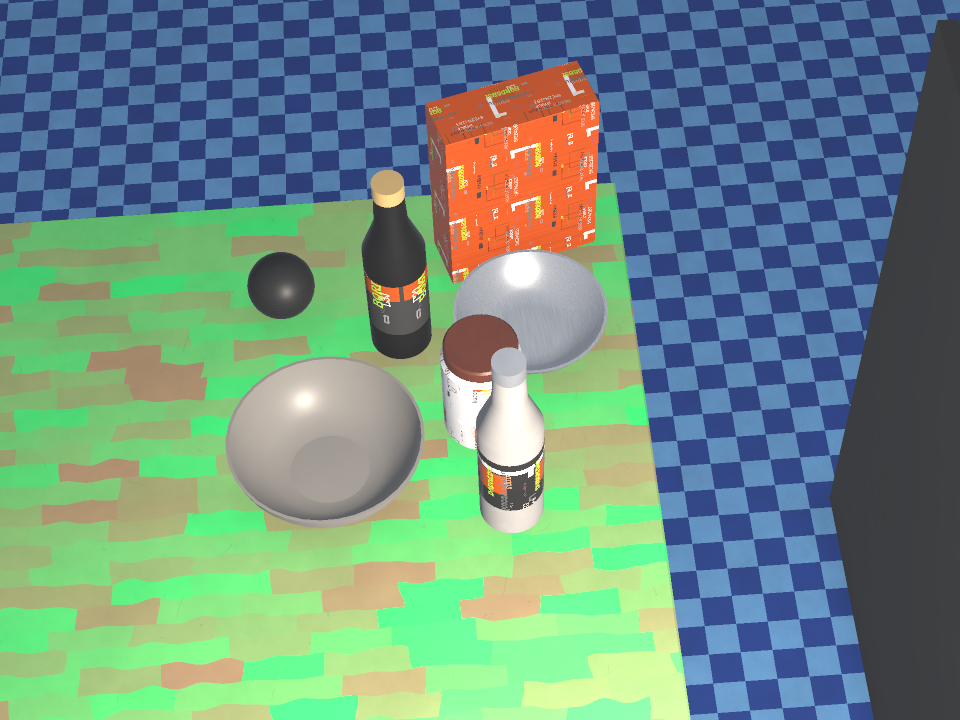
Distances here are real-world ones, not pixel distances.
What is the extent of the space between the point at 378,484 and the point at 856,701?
2.926ft

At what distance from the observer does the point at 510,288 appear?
1994 millimetres

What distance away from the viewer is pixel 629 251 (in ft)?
9.550

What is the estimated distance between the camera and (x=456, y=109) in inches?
73.58

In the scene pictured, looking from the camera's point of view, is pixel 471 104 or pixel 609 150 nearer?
pixel 471 104

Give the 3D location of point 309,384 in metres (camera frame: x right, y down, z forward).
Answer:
(-0.163, 0.023, 1.904)

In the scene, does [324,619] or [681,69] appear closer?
[324,619]

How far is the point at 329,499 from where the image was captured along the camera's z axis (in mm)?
1864

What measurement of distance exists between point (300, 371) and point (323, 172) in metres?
1.158

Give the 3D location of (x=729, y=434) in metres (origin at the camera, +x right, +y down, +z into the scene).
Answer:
(0.341, 0.102, 2.722)

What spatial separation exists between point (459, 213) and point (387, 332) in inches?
5.29

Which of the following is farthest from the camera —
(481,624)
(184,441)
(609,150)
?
(609,150)

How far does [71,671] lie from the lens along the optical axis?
1.771 meters

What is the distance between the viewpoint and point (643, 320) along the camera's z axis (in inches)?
111.72

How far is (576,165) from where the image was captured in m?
1.933

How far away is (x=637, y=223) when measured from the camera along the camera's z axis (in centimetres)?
294.1

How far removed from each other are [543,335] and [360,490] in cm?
24.9
